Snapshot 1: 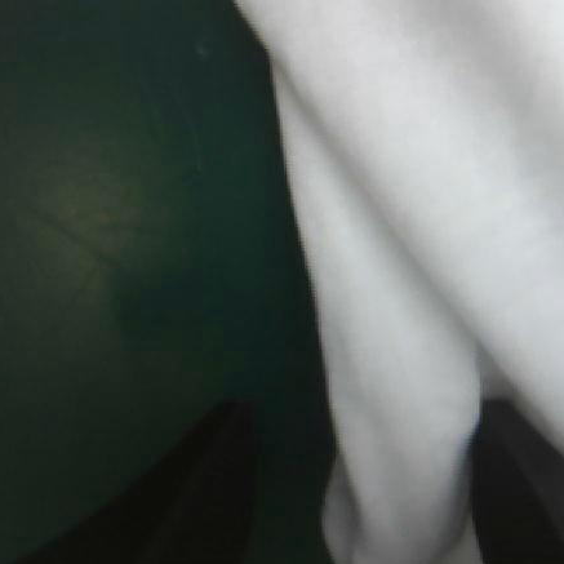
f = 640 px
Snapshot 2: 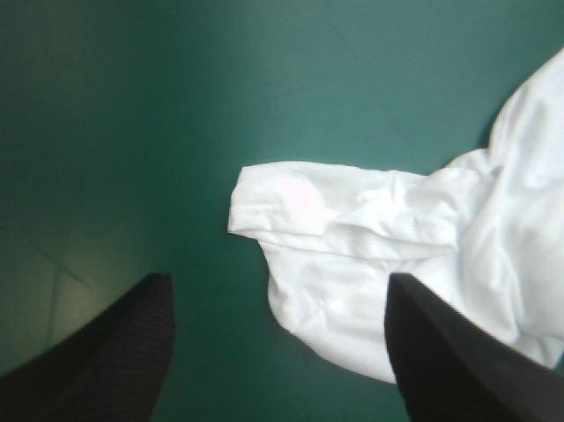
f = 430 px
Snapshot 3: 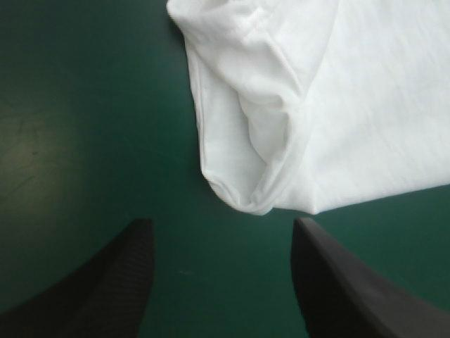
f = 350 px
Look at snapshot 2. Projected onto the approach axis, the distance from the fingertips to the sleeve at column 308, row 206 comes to 8.0 inches.
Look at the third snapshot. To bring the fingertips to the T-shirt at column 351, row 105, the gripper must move 3.1 inches to the right, 0.9 inches up and 4.3 inches forward.
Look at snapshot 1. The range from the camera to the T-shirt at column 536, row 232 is 3.8 inches.
